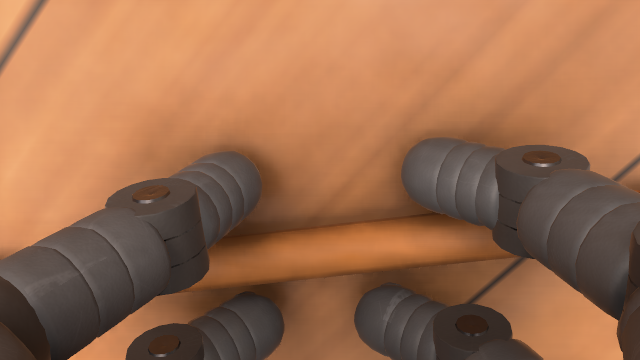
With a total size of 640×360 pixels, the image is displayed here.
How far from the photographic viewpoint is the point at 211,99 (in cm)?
12.8

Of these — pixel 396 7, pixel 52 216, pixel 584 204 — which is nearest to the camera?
pixel 584 204

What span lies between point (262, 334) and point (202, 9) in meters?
0.072

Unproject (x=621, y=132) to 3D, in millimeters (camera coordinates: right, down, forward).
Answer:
(66, -10, 129)

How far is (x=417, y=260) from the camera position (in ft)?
0.427

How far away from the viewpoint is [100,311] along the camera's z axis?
89 mm

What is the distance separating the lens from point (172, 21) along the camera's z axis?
12.1 cm

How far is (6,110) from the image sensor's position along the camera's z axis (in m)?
0.129

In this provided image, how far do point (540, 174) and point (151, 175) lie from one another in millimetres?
84

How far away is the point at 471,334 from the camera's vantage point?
11.9cm

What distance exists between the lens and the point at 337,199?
13.7 cm

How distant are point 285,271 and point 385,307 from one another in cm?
2.4

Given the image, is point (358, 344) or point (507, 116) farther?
point (358, 344)

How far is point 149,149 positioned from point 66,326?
5.6 cm

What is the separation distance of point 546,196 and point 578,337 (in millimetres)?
74

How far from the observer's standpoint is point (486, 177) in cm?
10.8

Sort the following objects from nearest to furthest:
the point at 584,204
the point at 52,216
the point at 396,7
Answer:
1. the point at 584,204
2. the point at 396,7
3. the point at 52,216

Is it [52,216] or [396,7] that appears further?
[52,216]

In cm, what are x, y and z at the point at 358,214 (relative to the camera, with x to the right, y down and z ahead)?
(0.9, 0.8, 13.8)

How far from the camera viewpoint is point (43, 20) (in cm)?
12.1

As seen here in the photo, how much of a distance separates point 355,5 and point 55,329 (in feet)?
0.264

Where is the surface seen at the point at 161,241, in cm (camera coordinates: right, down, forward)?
(-2.6, 1.0, 9.8)
